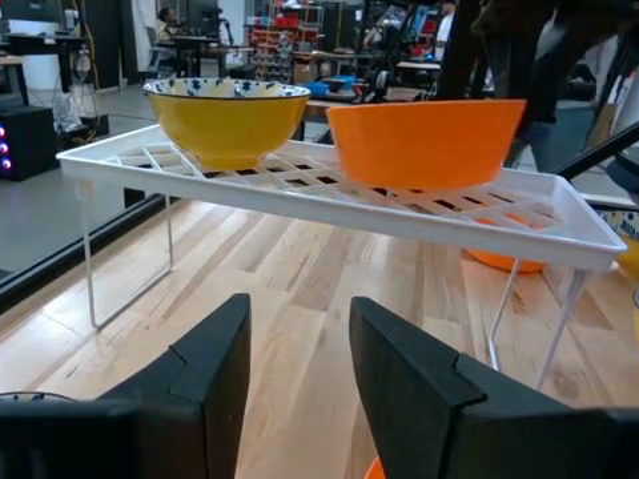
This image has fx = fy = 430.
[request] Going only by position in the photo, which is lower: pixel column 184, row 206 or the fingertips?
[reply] the fingertips
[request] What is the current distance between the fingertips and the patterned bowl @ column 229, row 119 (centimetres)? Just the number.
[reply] 19.8
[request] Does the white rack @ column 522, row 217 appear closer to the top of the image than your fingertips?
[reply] yes
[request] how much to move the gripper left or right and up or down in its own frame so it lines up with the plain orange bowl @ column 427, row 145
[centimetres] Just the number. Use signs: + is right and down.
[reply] (+7.6, -2.5)
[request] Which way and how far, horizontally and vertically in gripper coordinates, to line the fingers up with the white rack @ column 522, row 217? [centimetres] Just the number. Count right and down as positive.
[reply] (+14.7, +2.0)
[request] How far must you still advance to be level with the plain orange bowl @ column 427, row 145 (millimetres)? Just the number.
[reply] 145
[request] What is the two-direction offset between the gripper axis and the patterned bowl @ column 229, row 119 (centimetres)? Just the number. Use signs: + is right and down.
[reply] (-3.7, -3.6)
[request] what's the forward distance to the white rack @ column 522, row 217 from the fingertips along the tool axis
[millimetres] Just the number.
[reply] 160
